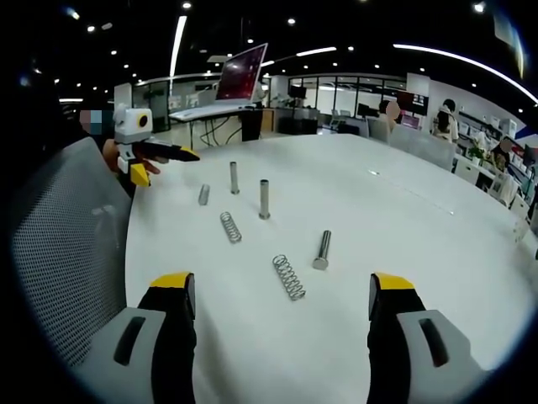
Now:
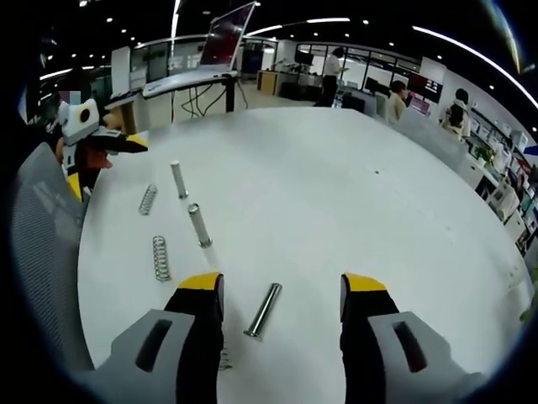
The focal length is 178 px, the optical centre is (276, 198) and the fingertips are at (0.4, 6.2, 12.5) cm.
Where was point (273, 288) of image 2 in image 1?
[325, 233]
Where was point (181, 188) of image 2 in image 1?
[234, 184]
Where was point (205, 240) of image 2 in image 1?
[266, 213]
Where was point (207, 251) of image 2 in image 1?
[267, 221]
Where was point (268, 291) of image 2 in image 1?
[323, 235]
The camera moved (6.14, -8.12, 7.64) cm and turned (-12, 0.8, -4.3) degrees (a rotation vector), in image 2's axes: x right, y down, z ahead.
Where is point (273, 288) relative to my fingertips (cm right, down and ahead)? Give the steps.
Same point in image 1: (325, 233)
Lens distortion: too large to triangulate
Depth by eye ≈ 15.4 cm
Right of the camera ≈ -0.2 cm
Down from the camera ≈ 8.5 cm
Offset = (right, down, depth) − fingertips = (-0.2, 8.5, 15.4) − (0.4, 6.2, 12.5) = (-0.6, 2.3, 2.9) cm
Between the fingers? no
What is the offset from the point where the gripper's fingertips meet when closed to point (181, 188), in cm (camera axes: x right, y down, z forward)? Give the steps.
Same point in image 1: (234, 184)
Lens distortion: too large to triangulate
Depth by eye ≈ 23.0 cm
Right of the camera ≈ -13.6 cm
Down from the camera ≈ -1.5 cm
Offset = (right, down, depth) − fingertips = (-13.6, -1.5, 23.0) − (0.4, 6.2, 12.5) = (-14.0, -7.7, 10.5) cm
Between the fingers? no
